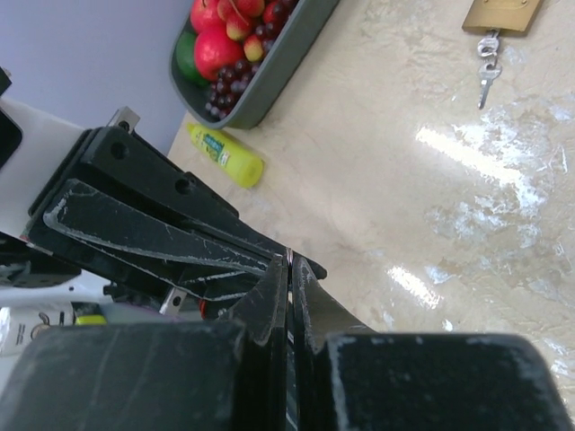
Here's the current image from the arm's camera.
Q: Where is the yellow-green bottle located with respect to the camera? Answer as x, y, z in cm, with axes x right, y down, z forward.
A: (-10.2, -9.7, 51.7)
Q: where is the key relative to the camera? answer as x, y, z in cm, using x right, y down, z forward.
A: (18.0, -13.6, 32.9)
